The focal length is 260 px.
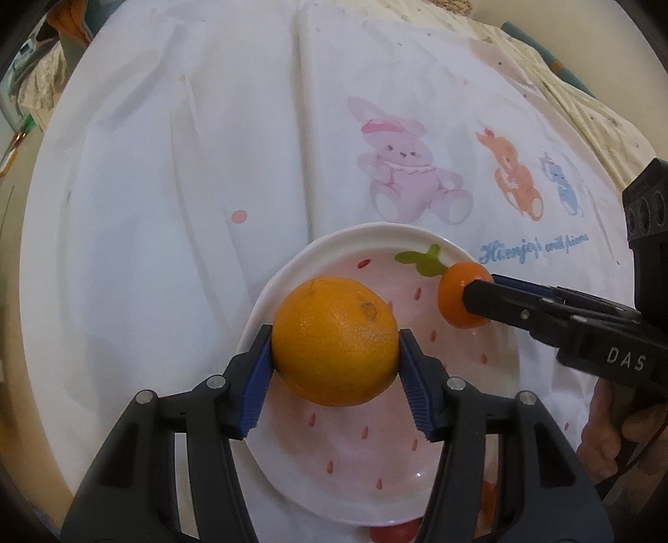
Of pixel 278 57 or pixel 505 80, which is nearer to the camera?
pixel 278 57

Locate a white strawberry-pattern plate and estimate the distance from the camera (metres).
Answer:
(367, 468), 0.125 metres

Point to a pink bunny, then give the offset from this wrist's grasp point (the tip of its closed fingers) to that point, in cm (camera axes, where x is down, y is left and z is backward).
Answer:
(406, 167), offset (-12.6, -6.5, -8.4)

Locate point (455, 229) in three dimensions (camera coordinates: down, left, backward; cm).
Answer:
(-3.4, -10.4, -20.3)

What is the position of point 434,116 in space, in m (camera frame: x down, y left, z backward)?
(-0.182, -0.119, -0.254)

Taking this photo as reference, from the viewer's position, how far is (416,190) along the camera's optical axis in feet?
0.684

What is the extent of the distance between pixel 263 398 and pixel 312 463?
70mm

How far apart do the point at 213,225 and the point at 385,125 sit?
0.617 ft

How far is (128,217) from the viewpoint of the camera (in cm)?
12.7

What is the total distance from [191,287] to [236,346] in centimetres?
4.3

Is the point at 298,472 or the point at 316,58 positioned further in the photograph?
the point at 316,58

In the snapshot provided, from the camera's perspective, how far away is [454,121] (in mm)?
260

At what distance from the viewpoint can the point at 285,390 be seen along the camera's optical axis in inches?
5.13

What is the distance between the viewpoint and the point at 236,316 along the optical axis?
137 millimetres

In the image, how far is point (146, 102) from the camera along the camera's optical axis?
0.149 m

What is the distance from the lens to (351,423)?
0.139 meters

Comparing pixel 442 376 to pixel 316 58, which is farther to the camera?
pixel 316 58

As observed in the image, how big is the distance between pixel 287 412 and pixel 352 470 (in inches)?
2.28

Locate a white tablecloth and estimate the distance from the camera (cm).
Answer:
(208, 167), 16.1 cm

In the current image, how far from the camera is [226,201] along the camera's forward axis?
15.8 cm
